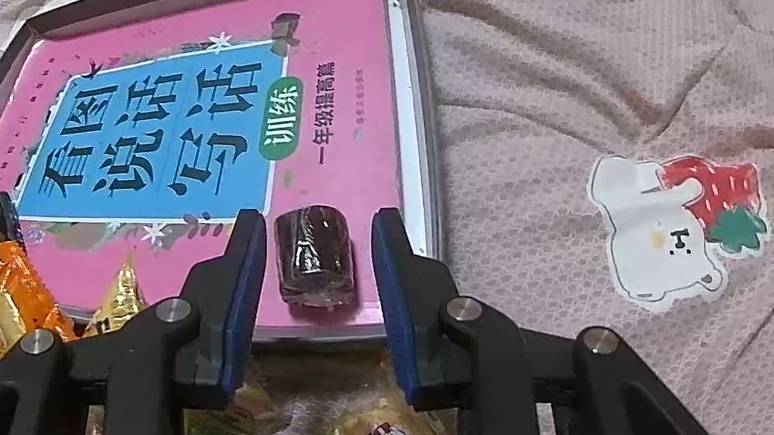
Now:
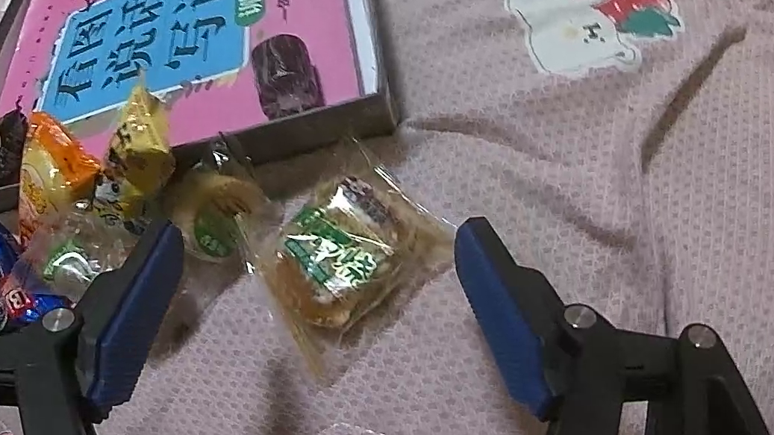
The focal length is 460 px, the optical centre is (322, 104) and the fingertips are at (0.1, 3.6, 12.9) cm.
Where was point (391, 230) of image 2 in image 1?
out of view
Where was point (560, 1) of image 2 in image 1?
[647, 191]
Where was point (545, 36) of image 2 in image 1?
[629, 243]
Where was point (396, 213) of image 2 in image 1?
out of view
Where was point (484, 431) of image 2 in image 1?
out of view
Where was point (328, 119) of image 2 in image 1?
[363, 343]
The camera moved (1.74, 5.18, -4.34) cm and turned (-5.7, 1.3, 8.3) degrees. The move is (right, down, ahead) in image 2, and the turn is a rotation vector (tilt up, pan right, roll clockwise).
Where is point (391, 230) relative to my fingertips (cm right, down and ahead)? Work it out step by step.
Match in image 1: out of view, so can't triangulate
Estimated depth ≈ 14.5 cm
Right of the camera = (x - centre x) · depth / focal length = (391 - 322) · 14.5 / 460 = 2.2 cm
Down from the camera = (y - centre y) · depth / focal length = (230 - 104) · 14.5 / 460 = 4.0 cm
From the fingertips = (right, down, depth) - fingertips = (2.2, 4.0, 14.5) - (0.1, 3.6, 12.9) = (2.1, 0.4, 1.6) cm
Is that point where the fingertips would close? maybe
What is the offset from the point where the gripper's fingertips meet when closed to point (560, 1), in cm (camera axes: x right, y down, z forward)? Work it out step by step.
Match in image 1: (647, 191)
Lens distortion: too large to triangulate
Estimated depth ≈ 20.0 cm
Right of the camera ≈ 11.7 cm
Down from the camera ≈ -5.0 cm
From the fingertips = (right, down, depth) - fingertips = (11.7, -5.0, 20.0) - (0.1, 3.6, 12.9) = (11.6, -8.6, 7.1) cm
Is that point where the fingertips would close? no
